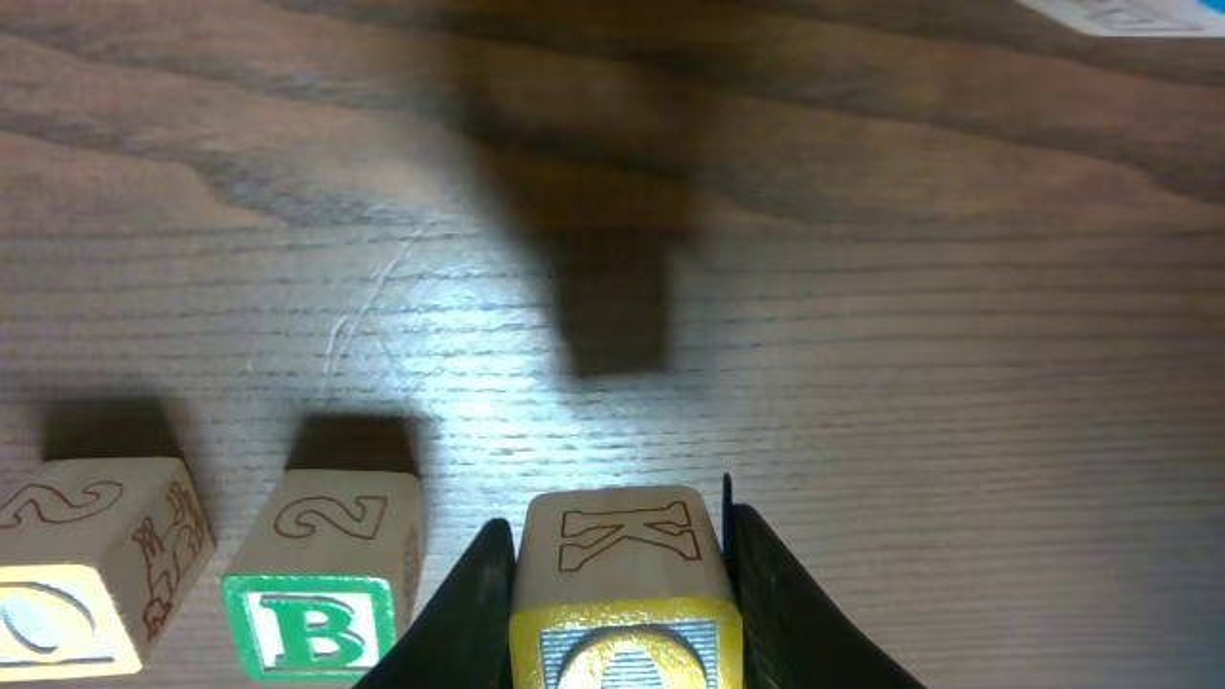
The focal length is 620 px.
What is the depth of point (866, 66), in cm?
10.9
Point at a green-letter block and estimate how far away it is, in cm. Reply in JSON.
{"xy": [312, 622], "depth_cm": 11.5}
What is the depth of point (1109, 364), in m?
0.141
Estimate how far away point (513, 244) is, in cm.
11.7
